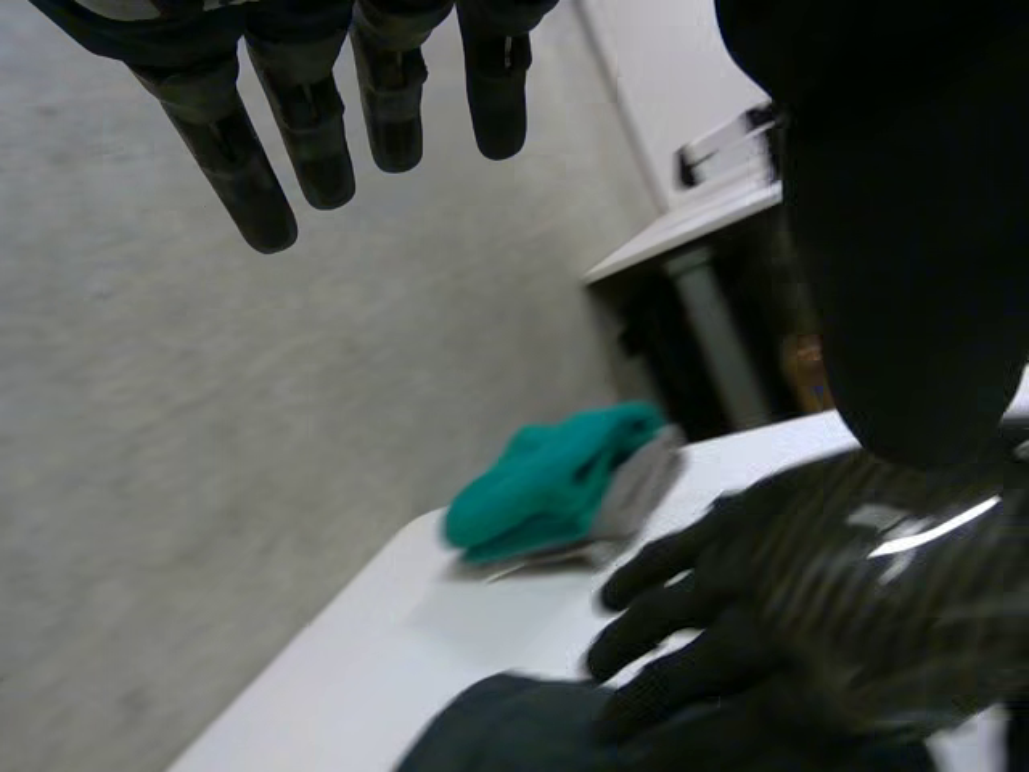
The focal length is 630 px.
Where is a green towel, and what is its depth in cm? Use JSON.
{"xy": [534, 502], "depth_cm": 56.5}
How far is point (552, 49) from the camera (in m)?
2.061
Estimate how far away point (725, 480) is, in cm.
62.2
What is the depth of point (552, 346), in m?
1.503
